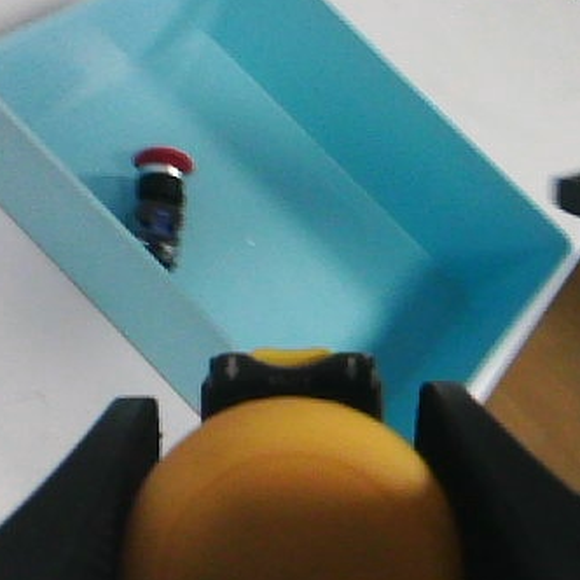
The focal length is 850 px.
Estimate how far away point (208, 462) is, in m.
0.093
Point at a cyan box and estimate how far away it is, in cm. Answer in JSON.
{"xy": [352, 227], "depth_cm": 61.8}
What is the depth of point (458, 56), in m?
0.759
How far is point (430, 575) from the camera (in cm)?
8.9
